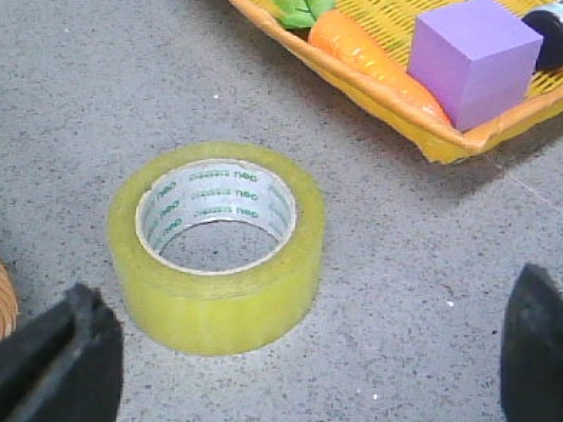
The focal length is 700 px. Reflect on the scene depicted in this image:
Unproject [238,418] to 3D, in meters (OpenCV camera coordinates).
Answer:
(-0.020, 0.098, 0.340)

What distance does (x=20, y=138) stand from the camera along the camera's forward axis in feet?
1.560

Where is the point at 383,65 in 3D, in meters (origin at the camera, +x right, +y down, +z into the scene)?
(0.069, -0.099, 0.472)

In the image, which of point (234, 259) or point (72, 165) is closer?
point (234, 259)

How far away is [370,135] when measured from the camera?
47.7 centimetres

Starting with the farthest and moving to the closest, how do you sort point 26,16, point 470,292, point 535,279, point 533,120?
point 26,16 → point 533,120 → point 470,292 → point 535,279

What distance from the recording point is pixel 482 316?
0.377m

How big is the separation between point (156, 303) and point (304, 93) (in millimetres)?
225

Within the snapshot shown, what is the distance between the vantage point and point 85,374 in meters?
0.095

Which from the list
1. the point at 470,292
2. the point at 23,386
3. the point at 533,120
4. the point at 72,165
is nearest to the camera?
the point at 23,386

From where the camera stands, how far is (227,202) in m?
0.416

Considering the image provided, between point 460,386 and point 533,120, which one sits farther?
point 533,120

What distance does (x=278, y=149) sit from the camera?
0.469m

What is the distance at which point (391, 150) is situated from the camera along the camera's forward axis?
1.533 feet

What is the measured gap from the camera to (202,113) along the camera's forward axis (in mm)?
495

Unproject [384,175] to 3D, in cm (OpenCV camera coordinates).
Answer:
(6.7, -2.3, 45.2)

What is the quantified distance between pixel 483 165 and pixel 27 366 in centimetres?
41.0

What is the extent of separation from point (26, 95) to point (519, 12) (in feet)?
1.293

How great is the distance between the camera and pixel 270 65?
1.750ft

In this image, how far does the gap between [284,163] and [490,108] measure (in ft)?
0.523

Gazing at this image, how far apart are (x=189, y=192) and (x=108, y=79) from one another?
16.4cm

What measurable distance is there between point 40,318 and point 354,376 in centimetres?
27.6

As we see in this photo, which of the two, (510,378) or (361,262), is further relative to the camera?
(361,262)
